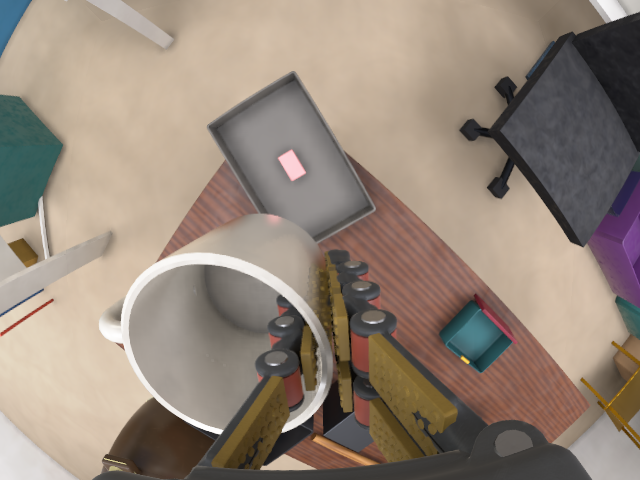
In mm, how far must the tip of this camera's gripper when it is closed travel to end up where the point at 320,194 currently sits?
437

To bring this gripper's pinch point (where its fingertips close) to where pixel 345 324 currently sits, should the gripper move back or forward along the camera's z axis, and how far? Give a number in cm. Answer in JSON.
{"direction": "back", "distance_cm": 6.3}

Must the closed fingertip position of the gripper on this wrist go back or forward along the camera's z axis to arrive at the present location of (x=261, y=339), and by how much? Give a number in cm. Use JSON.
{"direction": "forward", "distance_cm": 3.9}

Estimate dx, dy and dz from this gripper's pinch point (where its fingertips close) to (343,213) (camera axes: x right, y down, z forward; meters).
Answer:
(0.042, -0.081, 0.431)

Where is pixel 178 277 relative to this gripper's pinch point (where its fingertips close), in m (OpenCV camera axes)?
(-0.077, -0.012, -0.007)

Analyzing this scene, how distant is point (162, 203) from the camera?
4.439 ft

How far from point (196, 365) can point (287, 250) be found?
0.276ft

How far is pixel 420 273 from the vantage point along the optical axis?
63.3cm

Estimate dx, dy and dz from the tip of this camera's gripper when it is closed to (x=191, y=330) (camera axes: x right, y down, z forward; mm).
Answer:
(-76, 20, 6)

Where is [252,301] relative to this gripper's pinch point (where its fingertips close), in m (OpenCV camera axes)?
(-0.046, 0.008, 0.040)

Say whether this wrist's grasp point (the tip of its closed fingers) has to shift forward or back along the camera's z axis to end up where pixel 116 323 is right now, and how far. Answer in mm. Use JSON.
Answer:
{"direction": "back", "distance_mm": 34}

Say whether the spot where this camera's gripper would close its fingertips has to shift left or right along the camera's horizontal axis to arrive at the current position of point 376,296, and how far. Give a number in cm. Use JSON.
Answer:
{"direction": "right", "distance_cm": 1.9}

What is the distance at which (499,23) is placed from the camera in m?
1.136

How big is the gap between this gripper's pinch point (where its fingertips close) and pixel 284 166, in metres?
0.434

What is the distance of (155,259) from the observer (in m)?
1.420

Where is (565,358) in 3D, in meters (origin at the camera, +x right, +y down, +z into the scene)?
(1.630, 0.787, 1.610)

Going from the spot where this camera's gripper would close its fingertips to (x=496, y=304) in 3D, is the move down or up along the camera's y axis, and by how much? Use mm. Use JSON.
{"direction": "down", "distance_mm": 116}

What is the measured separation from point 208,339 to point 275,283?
0.334ft

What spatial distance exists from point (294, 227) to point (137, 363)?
0.111 m

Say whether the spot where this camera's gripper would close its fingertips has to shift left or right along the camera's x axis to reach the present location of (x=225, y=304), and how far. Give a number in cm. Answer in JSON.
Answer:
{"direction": "left", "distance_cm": 6.5}
